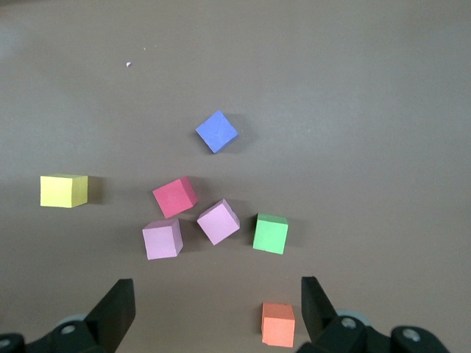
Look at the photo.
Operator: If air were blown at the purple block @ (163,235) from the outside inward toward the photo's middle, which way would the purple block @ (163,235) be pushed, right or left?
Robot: Right.
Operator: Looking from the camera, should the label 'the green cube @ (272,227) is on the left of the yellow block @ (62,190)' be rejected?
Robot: Yes.
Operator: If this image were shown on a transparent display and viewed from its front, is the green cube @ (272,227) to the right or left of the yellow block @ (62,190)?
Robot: Right.
